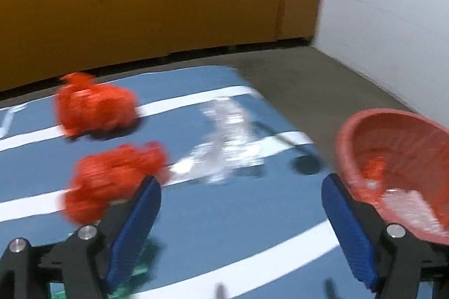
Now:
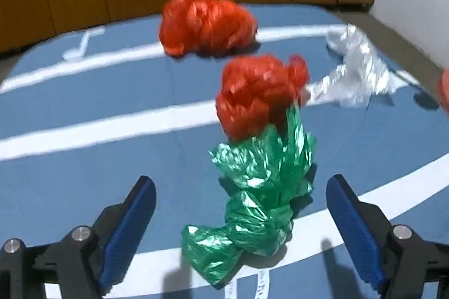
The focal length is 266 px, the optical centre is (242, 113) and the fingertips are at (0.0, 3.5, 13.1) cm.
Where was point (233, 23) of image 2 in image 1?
[110, 109]
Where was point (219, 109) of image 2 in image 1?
[66, 205]
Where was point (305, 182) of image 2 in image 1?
[141, 263]
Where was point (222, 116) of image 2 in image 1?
[67, 211]
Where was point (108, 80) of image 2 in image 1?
[18, 162]
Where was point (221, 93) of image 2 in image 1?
[68, 191]
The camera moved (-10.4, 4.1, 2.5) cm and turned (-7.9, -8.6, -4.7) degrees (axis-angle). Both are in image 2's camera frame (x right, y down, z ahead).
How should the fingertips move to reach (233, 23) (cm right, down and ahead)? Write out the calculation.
Match in image 1: (110, 109)
Lens distortion: too large to triangulate
Depth by eye ≈ 29.1 cm
Right of the camera ≈ -1.1 cm
Down from the camera ≈ -10.2 cm
From the fingertips = (right, down, depth) − fingertips = (-1.1, -10.2, 29.1) − (0.0, 3.5, 13.1) = (-1.1, -13.7, 16.0) cm
Between the fingers? no
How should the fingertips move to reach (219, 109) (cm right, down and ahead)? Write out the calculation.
Match in image 1: (66, 205)
Lens distortion: too large to triangulate
Depth by eye ≈ 17.5 cm
Right of the camera = (x − centre x) × depth ÷ focal length = (219 − 242) × 17.5 ÷ 266 = -1.5 cm
Down from the camera = (y − centre y) × depth ÷ focal length = (109 − 113) × 17.5 ÷ 266 = -0.3 cm
From the fingertips = (right, down, depth) − fingertips = (-1.5, -0.3, 17.5) − (0.0, 3.5, 13.1) = (-1.5, -3.8, 4.4) cm
Between the fingers? no
